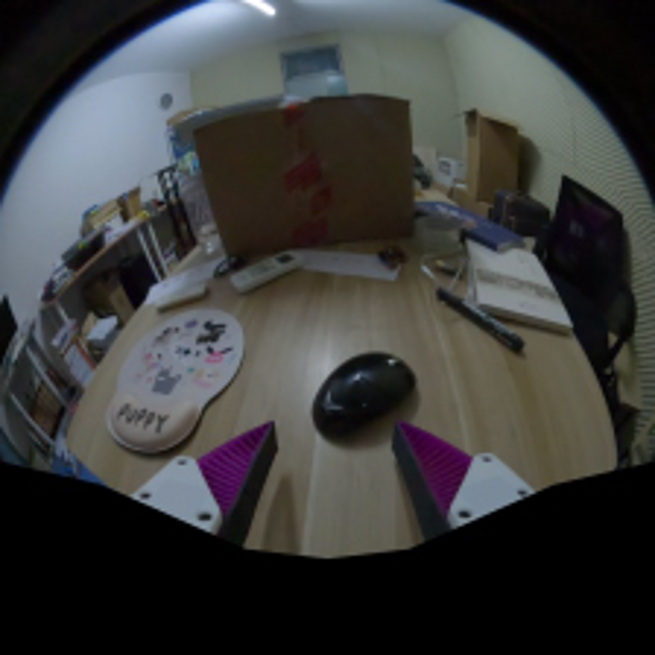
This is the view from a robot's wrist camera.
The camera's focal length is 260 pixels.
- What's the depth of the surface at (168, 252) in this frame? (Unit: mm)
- 2382 millimeters
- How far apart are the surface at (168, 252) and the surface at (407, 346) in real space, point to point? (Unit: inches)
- 116.1 inches
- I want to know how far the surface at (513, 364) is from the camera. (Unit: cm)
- 24.0 centimeters
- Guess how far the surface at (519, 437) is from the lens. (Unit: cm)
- 17.5 centimeters
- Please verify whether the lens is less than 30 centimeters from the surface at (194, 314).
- no
